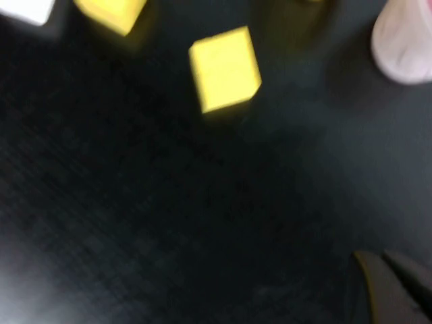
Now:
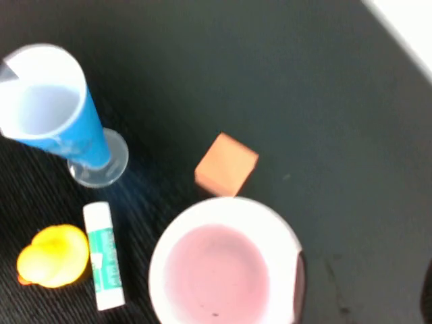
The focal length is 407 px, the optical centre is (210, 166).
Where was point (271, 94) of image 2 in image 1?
out of view
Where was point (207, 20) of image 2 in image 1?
out of view
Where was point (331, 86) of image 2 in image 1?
out of view
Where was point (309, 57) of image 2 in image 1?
out of view
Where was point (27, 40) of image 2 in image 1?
out of view
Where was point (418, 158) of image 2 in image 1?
out of view
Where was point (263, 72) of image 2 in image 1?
out of view
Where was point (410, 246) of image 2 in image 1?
out of view
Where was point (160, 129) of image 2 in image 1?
out of view
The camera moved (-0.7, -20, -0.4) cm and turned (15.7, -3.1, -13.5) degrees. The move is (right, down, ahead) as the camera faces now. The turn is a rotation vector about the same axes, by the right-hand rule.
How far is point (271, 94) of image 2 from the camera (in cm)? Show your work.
Same point in image 1: out of view, so can't triangulate
Depth ≈ 38.4 cm
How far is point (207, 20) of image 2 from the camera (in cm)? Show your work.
Same point in image 1: out of view, so can't triangulate
Depth ≈ 39.9 cm
